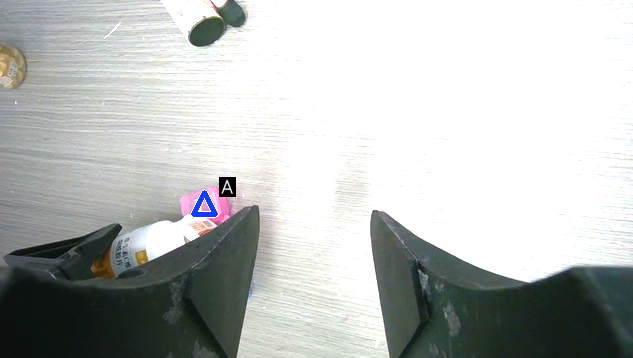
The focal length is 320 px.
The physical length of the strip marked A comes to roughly 0.045 meters.
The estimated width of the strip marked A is 0.027 meters.
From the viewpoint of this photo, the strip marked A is 0.301 meters away.
